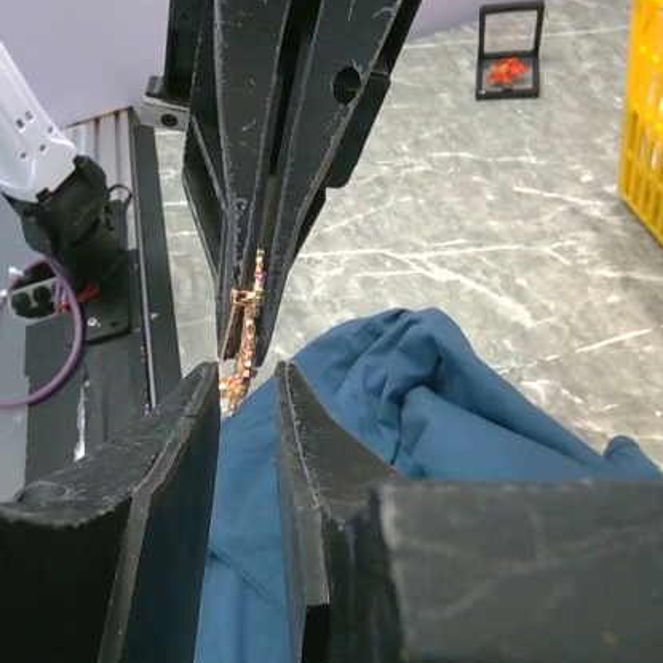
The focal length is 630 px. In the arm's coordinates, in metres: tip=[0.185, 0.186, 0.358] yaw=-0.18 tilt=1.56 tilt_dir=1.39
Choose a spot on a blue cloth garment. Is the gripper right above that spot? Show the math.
Blue cloth garment: at (400, 374)
Spot straight below the gripper: (374, 650)
Error right in the image ≈ 0.041 m
Error up in the image ≈ 0.176 m
Image right, in the arm's axes = (cos(yaw), sin(yaw)) = (cos(-0.18), sin(-0.18)) = (0.984, -0.179)
Image up, in the arm's axes = (-sin(yaw), cos(yaw)) = (0.179, 0.984)
Move = error right * image right + error up * image up = 0.041 * (0.984, -0.179) + 0.176 * (0.179, 0.984) = (0.072, 0.166) m
Goal = tip + move = (0.185, 0.186) + (0.072, 0.166) = (0.257, 0.352) m
Length of the move = sqrt(0.072^2 + 0.166^2) = 0.181 m
Lined up (within 0.02 m)? 0.181 >= 0.02, so no
